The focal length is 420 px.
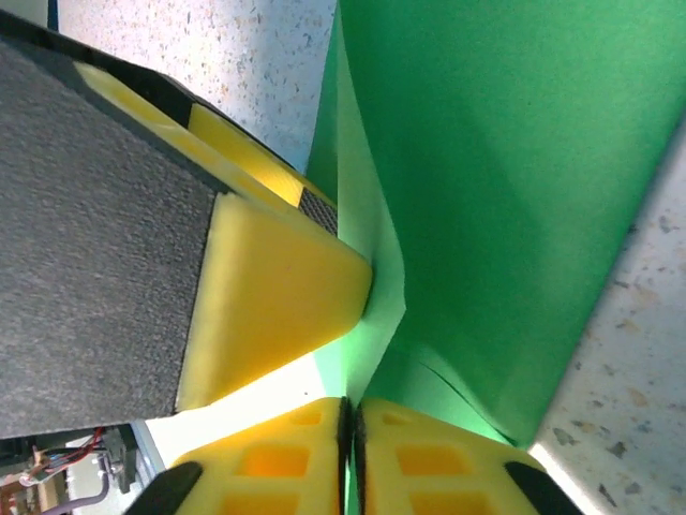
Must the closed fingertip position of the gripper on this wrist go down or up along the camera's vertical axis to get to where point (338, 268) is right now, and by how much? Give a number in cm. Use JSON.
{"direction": "up", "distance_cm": 3.3}

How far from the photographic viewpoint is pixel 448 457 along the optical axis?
7.0 centimetres

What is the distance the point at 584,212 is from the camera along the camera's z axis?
3.14 inches

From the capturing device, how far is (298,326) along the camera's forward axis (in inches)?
2.93

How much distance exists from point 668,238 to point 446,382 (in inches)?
2.31

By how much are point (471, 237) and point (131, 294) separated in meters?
0.073

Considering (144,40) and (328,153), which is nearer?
(328,153)

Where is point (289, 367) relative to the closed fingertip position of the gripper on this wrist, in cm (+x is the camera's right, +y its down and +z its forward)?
(-2.3, 0.7, 7.2)

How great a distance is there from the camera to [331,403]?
85 mm

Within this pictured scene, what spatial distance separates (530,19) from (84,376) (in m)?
0.103

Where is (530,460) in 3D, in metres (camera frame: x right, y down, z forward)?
(0.028, 0.030, 0.063)

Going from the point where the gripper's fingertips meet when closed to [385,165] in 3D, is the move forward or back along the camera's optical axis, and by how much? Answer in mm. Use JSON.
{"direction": "forward", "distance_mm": 24}

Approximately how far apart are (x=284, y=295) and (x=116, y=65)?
8.6cm

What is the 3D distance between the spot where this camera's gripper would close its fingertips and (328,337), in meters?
0.023

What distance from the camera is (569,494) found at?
0.285 ft

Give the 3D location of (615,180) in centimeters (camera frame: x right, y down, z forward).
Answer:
(4.9, -1.5, 7.5)

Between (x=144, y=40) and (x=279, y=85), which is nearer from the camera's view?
(x=279, y=85)

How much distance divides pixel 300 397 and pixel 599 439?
106mm

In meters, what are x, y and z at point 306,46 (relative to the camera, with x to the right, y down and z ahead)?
(-0.013, -0.072, 0.140)

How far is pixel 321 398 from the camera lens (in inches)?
3.44

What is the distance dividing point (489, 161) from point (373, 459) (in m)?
0.067

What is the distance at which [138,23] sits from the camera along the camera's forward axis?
10.51 inches

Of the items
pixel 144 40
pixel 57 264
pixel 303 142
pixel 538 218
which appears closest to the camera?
pixel 57 264

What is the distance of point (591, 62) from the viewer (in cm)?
7.7

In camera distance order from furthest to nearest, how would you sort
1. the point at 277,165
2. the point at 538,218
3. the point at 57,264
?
1. the point at 277,165
2. the point at 538,218
3. the point at 57,264

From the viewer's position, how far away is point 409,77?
0.355 ft

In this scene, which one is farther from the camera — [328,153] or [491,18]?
[328,153]
